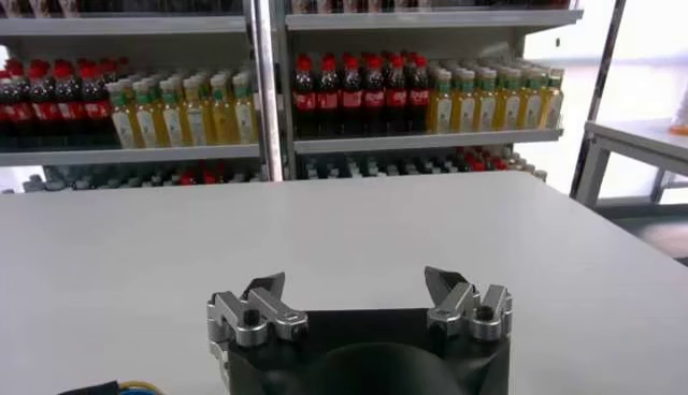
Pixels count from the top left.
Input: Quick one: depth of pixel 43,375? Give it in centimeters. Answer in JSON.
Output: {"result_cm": 26.2}
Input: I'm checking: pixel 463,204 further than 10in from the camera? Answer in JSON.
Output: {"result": true}
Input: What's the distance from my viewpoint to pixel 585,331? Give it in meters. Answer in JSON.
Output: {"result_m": 0.294}
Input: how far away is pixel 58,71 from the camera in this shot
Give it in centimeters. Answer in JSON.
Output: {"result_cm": 101.2}
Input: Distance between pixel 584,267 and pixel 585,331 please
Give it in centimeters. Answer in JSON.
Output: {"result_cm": 10.2}
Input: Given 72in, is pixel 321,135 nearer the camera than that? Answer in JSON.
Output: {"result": true}
